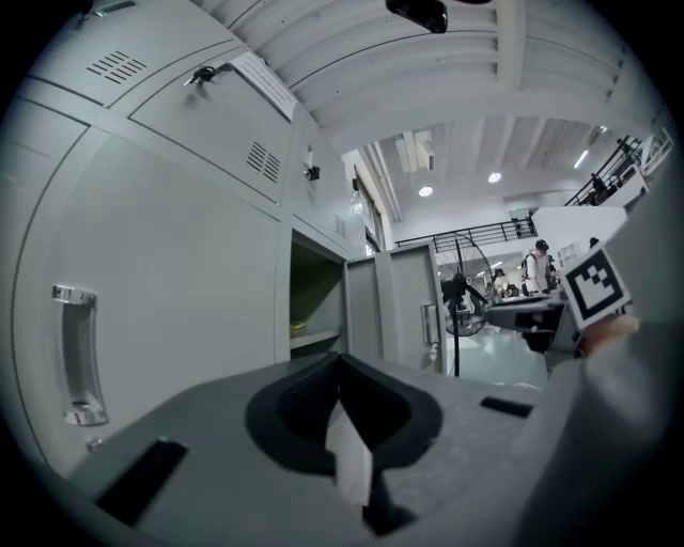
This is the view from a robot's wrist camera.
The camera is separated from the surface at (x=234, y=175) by 18.2cm.
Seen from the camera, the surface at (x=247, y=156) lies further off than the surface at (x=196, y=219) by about 6.5cm.
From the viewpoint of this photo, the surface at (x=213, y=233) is 15.5cm away.
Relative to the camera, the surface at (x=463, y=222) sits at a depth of 388.7cm.
